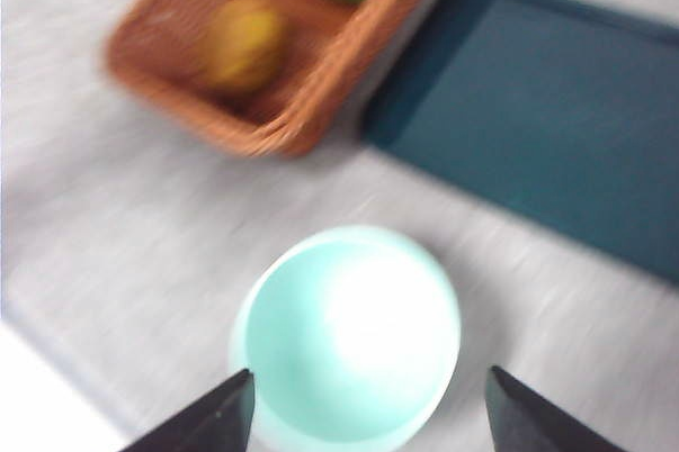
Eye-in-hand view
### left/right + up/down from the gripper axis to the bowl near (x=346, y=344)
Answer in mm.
left: 15; down: 91

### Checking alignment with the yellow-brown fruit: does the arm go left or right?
left

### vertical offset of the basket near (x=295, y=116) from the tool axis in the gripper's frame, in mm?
up: 43

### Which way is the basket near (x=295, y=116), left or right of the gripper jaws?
left

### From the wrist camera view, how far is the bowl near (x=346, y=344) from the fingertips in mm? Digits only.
196

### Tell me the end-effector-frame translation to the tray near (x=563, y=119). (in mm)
right: 122; up: 40; forward: 228

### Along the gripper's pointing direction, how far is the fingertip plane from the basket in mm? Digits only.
218

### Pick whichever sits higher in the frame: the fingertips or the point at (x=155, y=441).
the fingertips

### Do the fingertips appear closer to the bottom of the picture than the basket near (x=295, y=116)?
yes

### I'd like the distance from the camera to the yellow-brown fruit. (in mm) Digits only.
356

